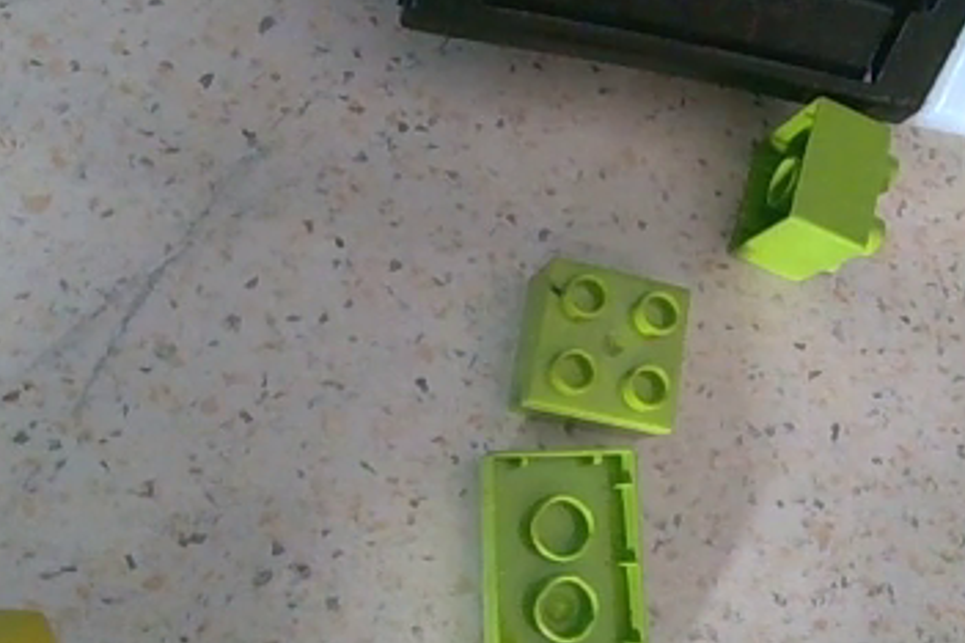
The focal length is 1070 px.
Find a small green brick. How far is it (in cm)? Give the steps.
Pixel: (600, 355)
Edges: (523, 331), (680, 359)
Span in pixels = sqrt((680 - 523)^2 + (359 - 331)^2) = 159 px
Actual span ≈ 3.4 cm
Depth = focal length * actual span / span in pixels = 1070 * 3.4 / 159 = 22.9 cm
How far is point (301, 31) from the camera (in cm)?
23.9
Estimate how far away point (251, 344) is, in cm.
22.1
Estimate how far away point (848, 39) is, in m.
0.236
